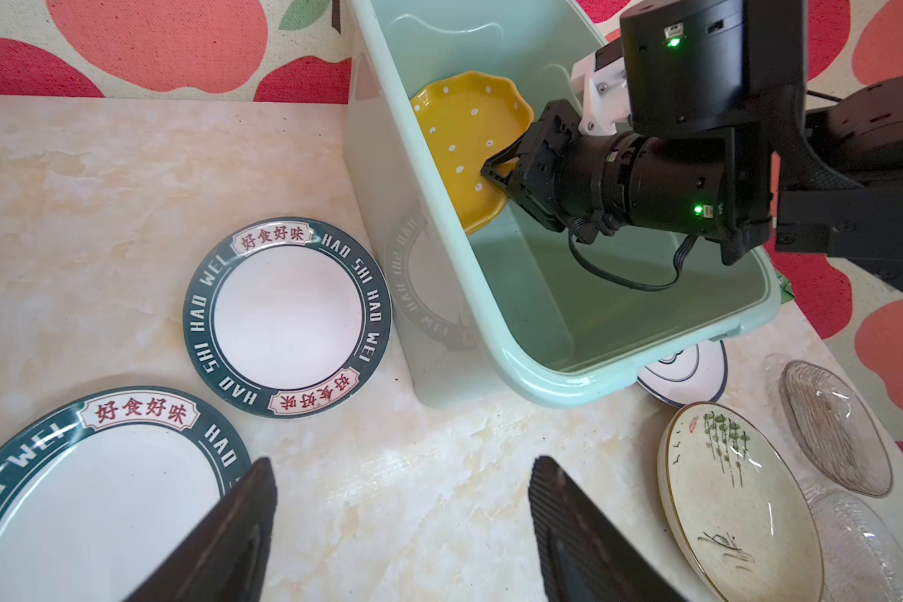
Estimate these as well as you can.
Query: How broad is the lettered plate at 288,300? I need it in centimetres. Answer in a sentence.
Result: To fit around the lettered plate at 288,300, the fingers should spread 17.9 centimetres.
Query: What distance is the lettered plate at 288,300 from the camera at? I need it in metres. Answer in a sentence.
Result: Looking through the camera, the lettered plate at 288,300 is about 0.359 metres away.
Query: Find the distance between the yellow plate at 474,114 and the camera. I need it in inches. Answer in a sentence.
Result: The z-distance from the camera to the yellow plate at 474,114 is 16.0 inches.
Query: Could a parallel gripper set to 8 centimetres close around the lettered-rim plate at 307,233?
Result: Nope
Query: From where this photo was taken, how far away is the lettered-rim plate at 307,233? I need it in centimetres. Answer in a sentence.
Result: The lettered-rim plate at 307,233 lies at roughly 38.7 centimetres from the camera.
